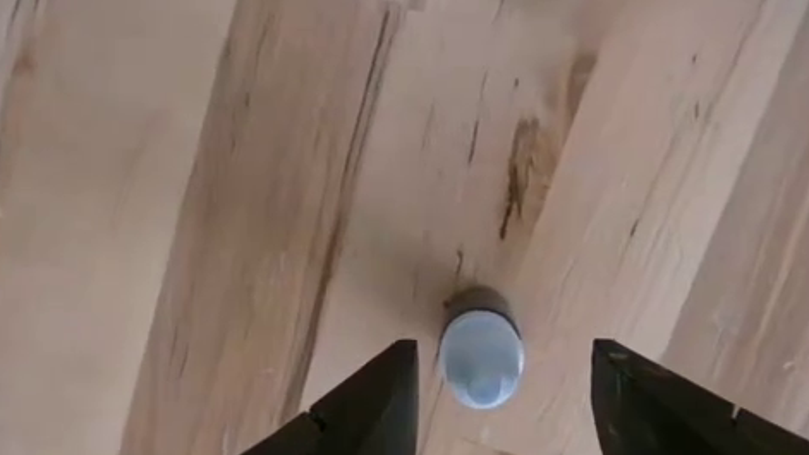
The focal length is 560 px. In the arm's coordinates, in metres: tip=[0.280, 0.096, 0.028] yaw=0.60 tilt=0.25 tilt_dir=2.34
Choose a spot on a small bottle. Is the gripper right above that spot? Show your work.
Small bottle: pixel (480, 361)
Going straight down, the gripper lands at: (506, 353)
Offset right in the image ≈ -0.006 m
Offset up in the image ≈ -0.002 m
Image right, in the arm's axes = (cos(yaw), sin(yaw)) = (cos(0.60), sin(0.60)) = (0.825, 0.565)
Image up, in the arm's axes = (-sin(yaw), cos(yaw)) = (-0.565, 0.825)
Move = offset right × image right + offset up × image up = -0.006 × (0.825, 0.565) + (-0.002) × (-0.565, 0.825) = (-0.004, -0.005) m
New position = tip + move = (0.280, 0.096) + (-0.004, -0.005) = (0.276, 0.091) m
Length of the move = √((-0.004)² + (-0.005)²) = 0.006 m
Lined up (within 0.02 m)? 0.006 < 0.02, so yes
